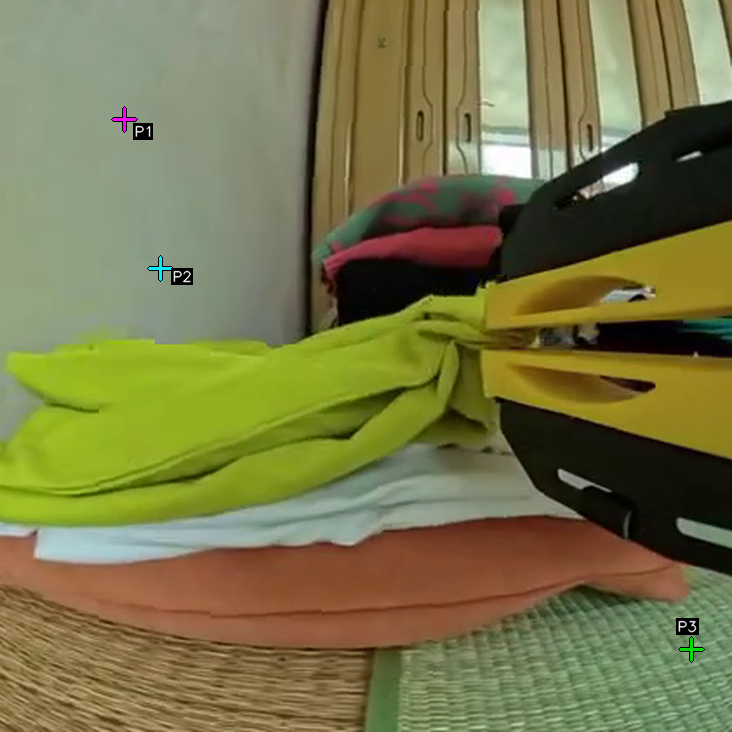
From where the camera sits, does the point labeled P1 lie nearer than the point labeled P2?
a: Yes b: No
a
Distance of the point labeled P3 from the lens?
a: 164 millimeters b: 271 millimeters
a
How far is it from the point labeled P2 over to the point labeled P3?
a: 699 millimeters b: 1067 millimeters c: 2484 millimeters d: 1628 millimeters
a
